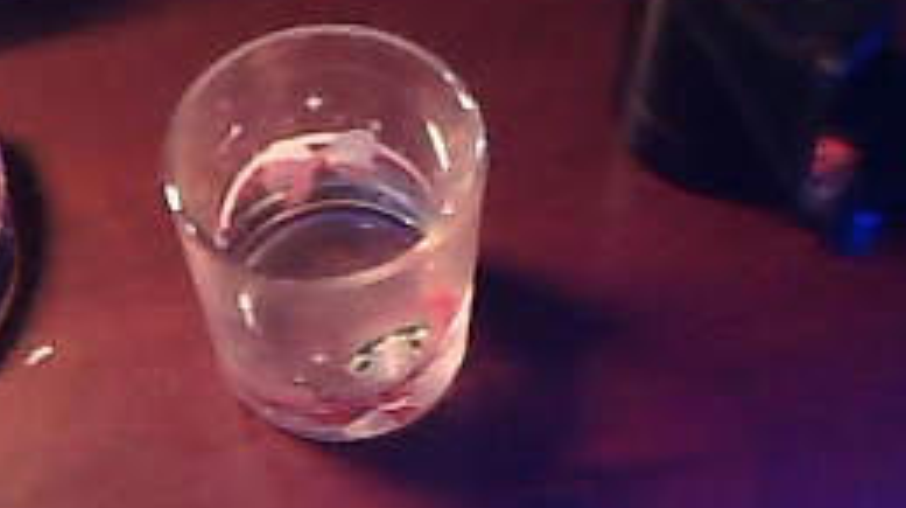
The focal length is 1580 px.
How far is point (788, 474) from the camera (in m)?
0.44
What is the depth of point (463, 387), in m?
0.45
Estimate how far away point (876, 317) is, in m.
0.46
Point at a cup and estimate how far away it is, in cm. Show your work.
Location: (323, 145)
Opposite edges: (325, 26), (325, 439)
Size in pixels = 439 - 26 = 413 px
Actual size ≈ 11.2 cm
Depth = focal length · actual size / size in pixels = 1580 · 11.2 / 413 = 42.8 cm
